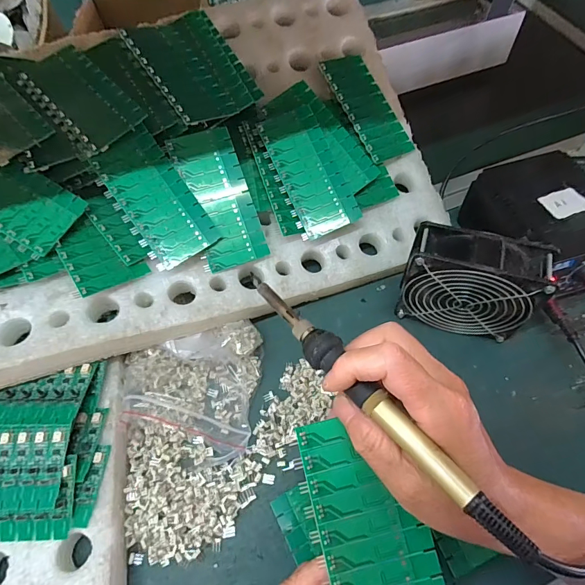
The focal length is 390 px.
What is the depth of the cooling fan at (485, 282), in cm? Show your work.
Endpoints: (406, 263), (554, 293)
Physical size ≈ 14.5 cm
Size in the image = √((554 − 406)² + (293 − 263)²) = 151 px
Distance from the camera = focal length × physical size / size in the image = 390 × 14.5 / 151 = 37.5 cm
